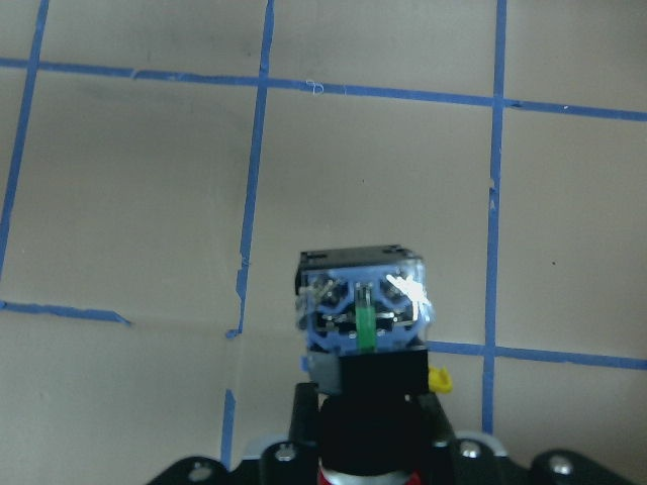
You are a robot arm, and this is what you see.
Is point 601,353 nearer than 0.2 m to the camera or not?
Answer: nope
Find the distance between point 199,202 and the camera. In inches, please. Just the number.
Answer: 18.2
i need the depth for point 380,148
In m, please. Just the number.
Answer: 0.468
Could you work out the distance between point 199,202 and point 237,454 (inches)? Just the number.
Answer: 9.4
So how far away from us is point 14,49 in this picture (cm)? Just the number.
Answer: 48.5
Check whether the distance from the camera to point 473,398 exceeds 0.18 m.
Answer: yep
